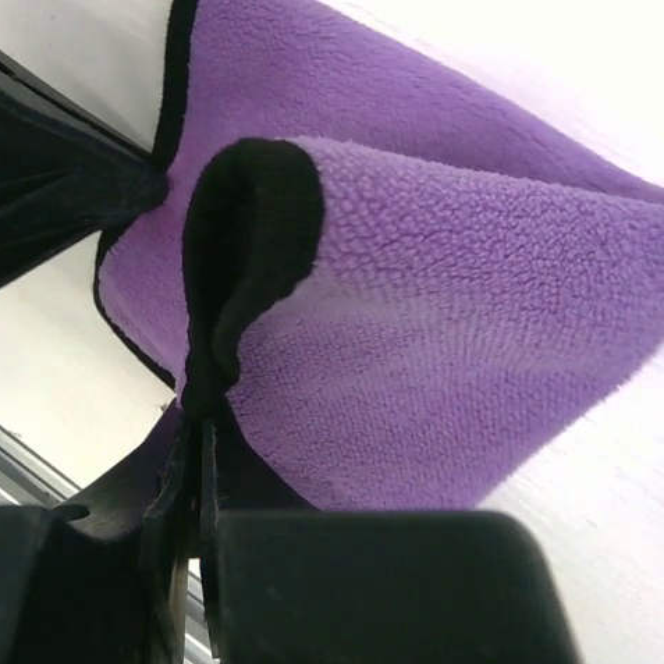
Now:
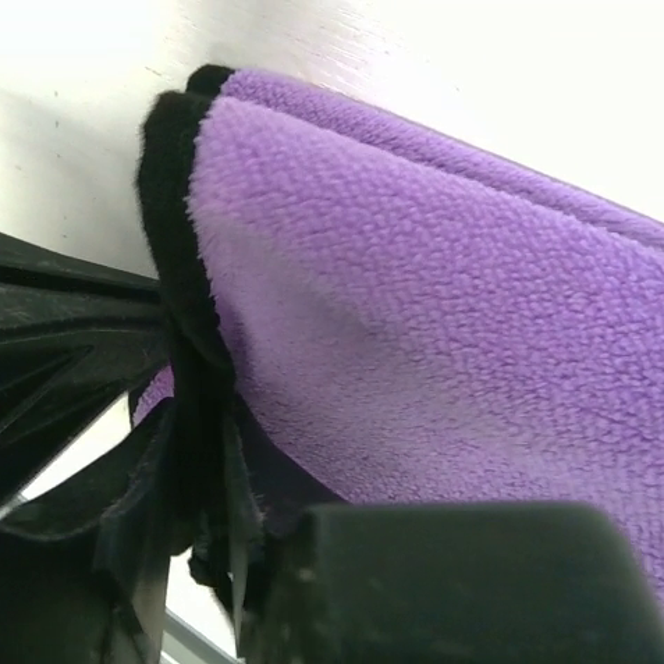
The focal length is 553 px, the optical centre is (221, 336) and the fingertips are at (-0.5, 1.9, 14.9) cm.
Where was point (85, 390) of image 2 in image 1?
[69, 215]
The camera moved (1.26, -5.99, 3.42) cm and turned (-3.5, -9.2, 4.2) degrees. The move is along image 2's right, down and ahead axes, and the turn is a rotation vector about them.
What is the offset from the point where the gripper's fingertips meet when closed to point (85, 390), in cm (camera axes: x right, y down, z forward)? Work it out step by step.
Match in image 1: (69, 215)
Lens distortion: small
Corrected for the turn = (69, 215) rotated by (3.5, 9.2, -4.2) degrees = (150, 192)
Parallax in y = 192 - 390 = -198 px
Pixels from centre = 192 - 336 = -144 px
Depth = (focal length × move down - pixels from centre × move ahead) / parallax = (553 × (-5.99) - (-144) × 3.42) / (-198) = (-3312.47 - (-492.48)) / (-198) = -2819.99 / (-198) = 14.2 cm
Right of the camera = (x - centre x) × depth / focal length = (85 - 221) × 14.2 / 553 = -3.5 cm
Down from the camera = (y - centre y) × depth / focal length = (390 - 336) × 14.2 / 553 = 1.4 cm
Offset = (right, down, depth) - fingertips = (-3.5, 1.4, 14.2) - (-0.5, 1.9, 14.9) = (-3.0, -0.5, -0.7) cm
Would closing now pinch that exact spot? maybe
